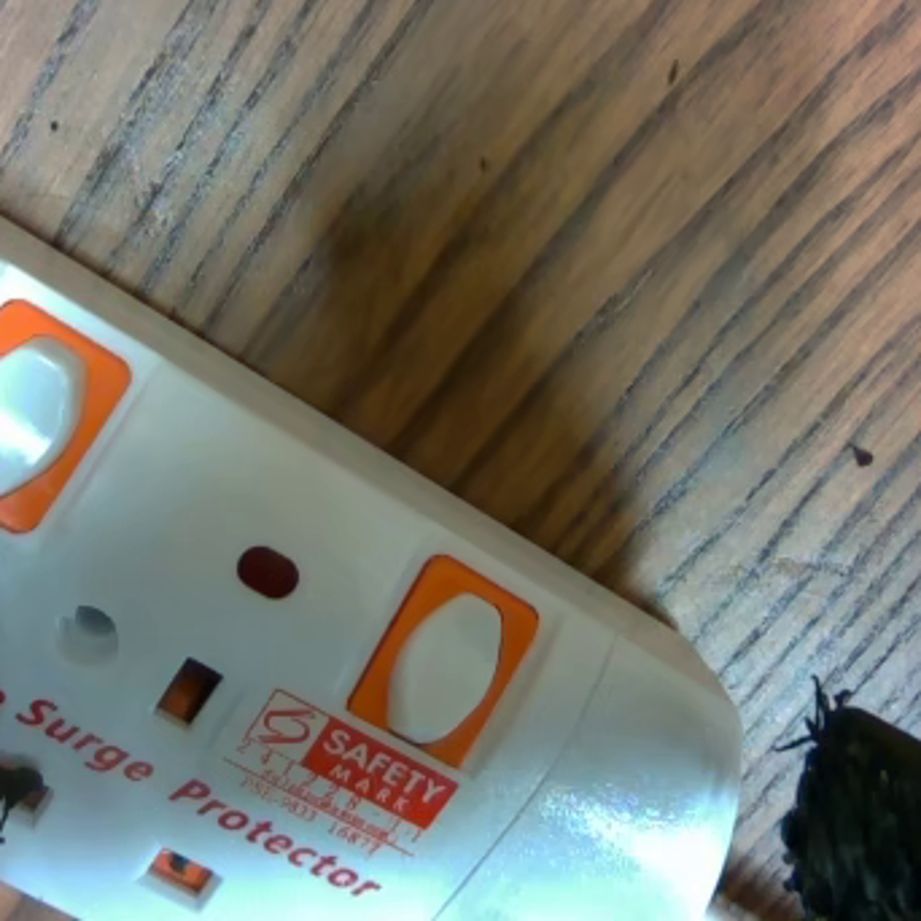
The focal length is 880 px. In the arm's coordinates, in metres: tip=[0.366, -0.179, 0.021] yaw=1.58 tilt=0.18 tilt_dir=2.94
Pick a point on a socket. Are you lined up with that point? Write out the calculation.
Socket: pixel (292, 679)
Spot straight below the gripper: (387, 718)
Error right in the picture ≈ -0.011 m
Error up in the picture ≈ 0.005 m
Picture right, in the arm's axes = (cos(yaw), sin(yaw)) = (cos(1.58), sin(1.58)) = (-0.009, 1.000)
Picture up, in the arm's axes = (-sin(yaw), cos(yaw)) = (-1.000, -0.009)
Move = error right × picture right + error up × picture up = -0.011 × (-0.009, 1.000) + 0.005 × (-1.000, -0.009) = (-0.005, -0.011) m
New position = tip + move = (0.366, -0.179) + (-0.005, -0.011) = (0.361, -0.190) m
Length of the move = √((-0.005)² + (-0.011)²) = 0.012 m
Lined up (within 0.02 m)? 0.012 < 0.02, so yes
